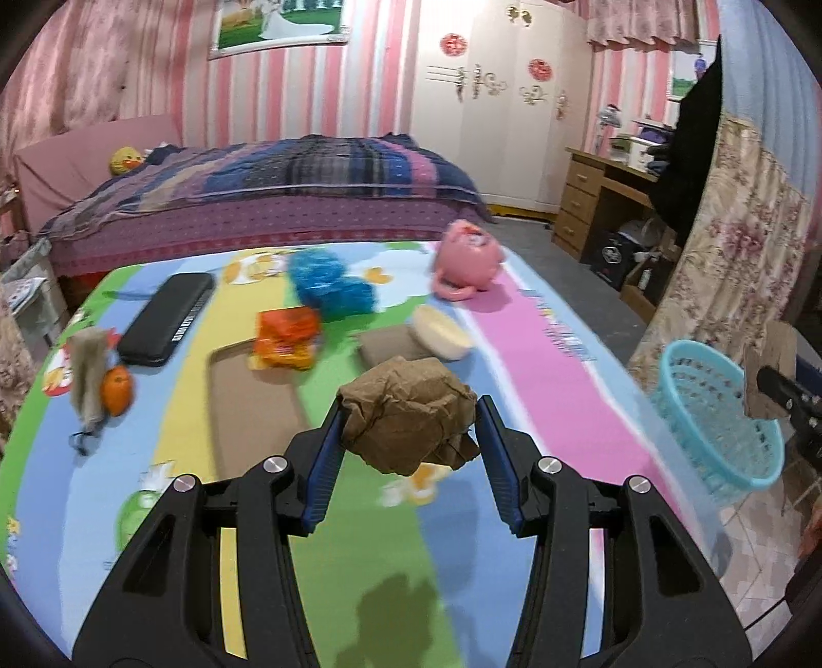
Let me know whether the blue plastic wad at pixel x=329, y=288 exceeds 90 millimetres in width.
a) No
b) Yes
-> a
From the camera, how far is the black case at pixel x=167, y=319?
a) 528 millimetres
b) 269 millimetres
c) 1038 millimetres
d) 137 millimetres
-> b
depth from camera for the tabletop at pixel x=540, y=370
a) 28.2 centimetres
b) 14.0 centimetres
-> a
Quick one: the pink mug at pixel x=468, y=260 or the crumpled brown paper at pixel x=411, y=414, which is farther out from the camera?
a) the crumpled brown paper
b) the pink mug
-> b
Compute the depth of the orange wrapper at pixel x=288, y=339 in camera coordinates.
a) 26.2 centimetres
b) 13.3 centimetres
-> a
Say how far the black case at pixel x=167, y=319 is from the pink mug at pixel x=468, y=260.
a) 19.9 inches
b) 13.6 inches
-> b
